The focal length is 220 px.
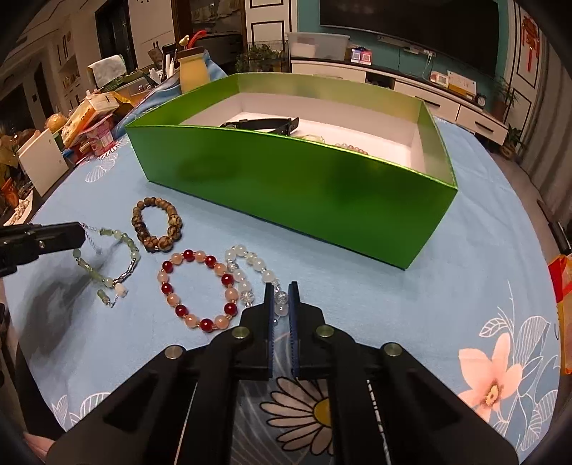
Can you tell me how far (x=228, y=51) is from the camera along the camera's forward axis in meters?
2.615

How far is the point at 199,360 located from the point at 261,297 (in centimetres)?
6.6

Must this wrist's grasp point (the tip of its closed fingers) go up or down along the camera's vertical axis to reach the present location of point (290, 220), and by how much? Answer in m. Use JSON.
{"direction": "up", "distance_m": 0.045}

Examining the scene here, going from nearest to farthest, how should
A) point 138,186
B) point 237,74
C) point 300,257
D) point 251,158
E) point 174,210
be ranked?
point 251,158
point 300,257
point 174,210
point 138,186
point 237,74

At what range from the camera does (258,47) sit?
143.9cm

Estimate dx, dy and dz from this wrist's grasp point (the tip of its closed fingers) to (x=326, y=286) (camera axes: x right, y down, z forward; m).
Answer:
(0.026, -0.003, 0.004)

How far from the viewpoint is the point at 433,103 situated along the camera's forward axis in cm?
121.9

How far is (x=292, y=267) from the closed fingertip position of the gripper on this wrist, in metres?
0.021

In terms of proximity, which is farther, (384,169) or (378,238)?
(378,238)

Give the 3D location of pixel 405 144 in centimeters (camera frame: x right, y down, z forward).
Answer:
(16.4, -11.9, 24.6)

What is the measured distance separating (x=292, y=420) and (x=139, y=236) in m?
0.170

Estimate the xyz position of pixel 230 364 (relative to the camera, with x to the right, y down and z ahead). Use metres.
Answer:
(-0.017, 0.043, 0.062)

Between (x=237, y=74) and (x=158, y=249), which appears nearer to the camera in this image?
(x=158, y=249)

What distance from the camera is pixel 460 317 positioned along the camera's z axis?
108mm

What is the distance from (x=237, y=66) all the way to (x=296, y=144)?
7.048ft

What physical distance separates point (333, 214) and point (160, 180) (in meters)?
0.178

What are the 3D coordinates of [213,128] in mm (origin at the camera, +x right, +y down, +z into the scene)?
(-42, -64, 120)

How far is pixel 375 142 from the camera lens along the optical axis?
24.9cm

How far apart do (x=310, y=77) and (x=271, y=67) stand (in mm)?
1836

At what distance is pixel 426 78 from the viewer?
126.3cm

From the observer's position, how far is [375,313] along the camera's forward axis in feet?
0.390

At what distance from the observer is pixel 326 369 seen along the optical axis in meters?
0.064

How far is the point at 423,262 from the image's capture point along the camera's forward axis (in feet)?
0.457

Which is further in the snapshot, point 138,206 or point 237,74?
point 237,74

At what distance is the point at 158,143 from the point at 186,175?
3.9cm

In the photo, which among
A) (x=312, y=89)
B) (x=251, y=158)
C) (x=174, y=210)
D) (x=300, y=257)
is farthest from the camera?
(x=312, y=89)

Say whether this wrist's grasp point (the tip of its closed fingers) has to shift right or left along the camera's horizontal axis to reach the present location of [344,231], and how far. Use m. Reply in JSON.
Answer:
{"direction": "right", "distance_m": 0.039}
